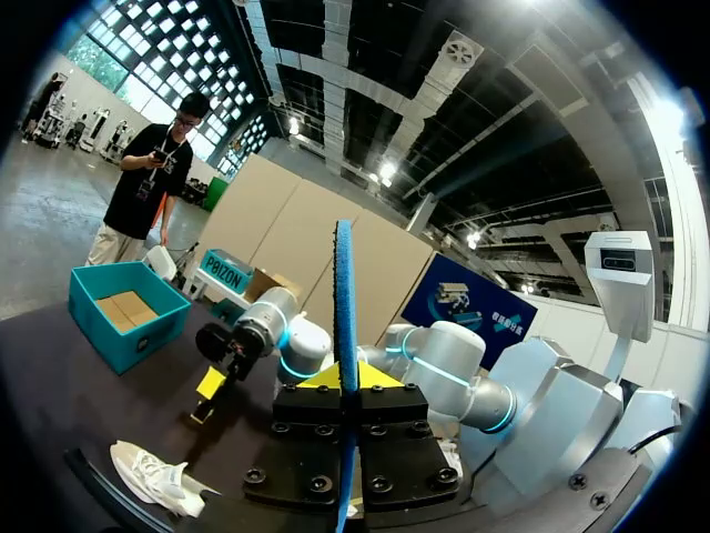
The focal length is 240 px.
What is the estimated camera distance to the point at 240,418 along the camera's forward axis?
53.3cm

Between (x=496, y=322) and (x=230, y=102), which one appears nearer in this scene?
(x=496, y=322)

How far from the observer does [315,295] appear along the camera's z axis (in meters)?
2.321

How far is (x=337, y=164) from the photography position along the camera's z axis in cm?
765.0

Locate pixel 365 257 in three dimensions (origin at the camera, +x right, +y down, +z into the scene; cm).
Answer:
(12.1, -14.6, 225.0)

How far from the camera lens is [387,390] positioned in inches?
3.33

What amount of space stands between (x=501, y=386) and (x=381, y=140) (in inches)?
270.53

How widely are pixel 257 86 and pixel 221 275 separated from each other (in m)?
7.713

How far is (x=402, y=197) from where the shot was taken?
25.640 feet

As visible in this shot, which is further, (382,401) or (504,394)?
(504,394)

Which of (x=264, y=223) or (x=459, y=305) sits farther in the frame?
(x=264, y=223)

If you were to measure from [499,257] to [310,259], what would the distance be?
7162 millimetres

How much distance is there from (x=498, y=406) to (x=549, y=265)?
7748mm

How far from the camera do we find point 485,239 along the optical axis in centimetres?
718.6

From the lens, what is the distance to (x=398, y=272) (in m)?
2.204

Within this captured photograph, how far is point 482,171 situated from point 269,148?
23.853ft

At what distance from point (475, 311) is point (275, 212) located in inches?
84.93

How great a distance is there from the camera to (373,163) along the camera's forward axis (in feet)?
23.163

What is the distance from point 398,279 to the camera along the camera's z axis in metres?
2.201

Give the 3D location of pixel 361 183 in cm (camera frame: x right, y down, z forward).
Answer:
(28.9, -312.0, 786.9)

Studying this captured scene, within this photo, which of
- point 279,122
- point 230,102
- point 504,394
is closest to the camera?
point 504,394

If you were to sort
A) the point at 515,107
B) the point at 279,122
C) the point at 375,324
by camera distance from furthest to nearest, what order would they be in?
1. the point at 279,122
2. the point at 515,107
3. the point at 375,324

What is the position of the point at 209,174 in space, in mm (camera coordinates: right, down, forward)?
(-4508, -3052, 5892)
